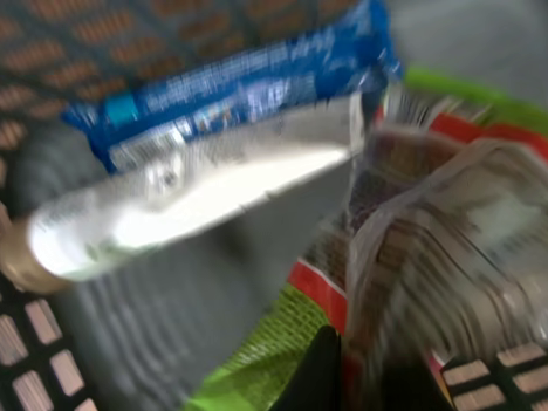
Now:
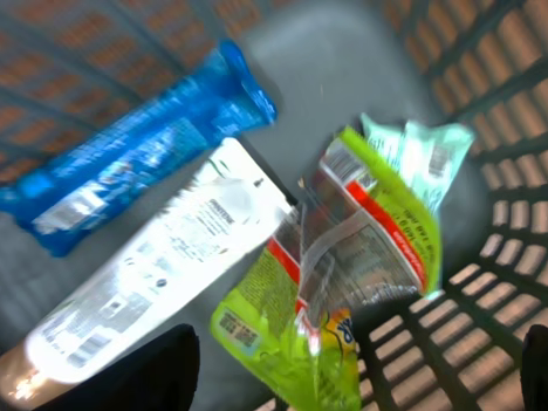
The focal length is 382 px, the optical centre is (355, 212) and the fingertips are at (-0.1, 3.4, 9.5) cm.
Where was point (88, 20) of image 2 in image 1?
out of view
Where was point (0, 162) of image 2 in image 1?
[93, 75]
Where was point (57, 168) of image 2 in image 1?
[148, 96]
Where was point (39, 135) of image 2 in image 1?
[141, 55]
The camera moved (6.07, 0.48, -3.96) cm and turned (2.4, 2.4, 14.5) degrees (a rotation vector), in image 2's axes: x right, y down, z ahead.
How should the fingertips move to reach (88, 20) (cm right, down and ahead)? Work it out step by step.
In image 1: out of view, so can't triangulate
Estimated depth ~ 19.2 cm
Right of the camera ~ -13.6 cm
Down from the camera ~ -9.8 cm
Offset = (right, down, depth) - fingertips = (-13.6, -9.8, 19.2) - (-0.1, 3.4, 9.5) = (-13.5, -13.2, 9.7) cm
Would closing now pinch that exact spot? no
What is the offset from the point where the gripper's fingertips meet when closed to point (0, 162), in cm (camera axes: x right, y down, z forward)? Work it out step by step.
In image 1: (93, 75)
Lens distortion: small
Corrected for the turn = (93, 75) rotated by (-2.4, -2.4, -14.5) degrees = (47, 162)
Shift in x = 47 - 0 = 47 px
Pixels from centre = 47 - 355 = -308 px
Depth = (focal length * move right - pixels from centre * move ahead) / shift = (382 * 6.07 - (-308) * (-3.96)) / 47 = (2318.74 - 1219.68) / 47 = 1099.06 / 47 = 23.4 cm
Right of the camera ~ -22.0 cm
Down from the camera ~ -3.1 cm
Offset = (right, down, depth) - fingertips = (-22.0, -3.1, 23.4) - (-0.1, 3.4, 9.5) = (-21.9, -6.5, 13.9) cm
Would closing now pinch that exact spot? no
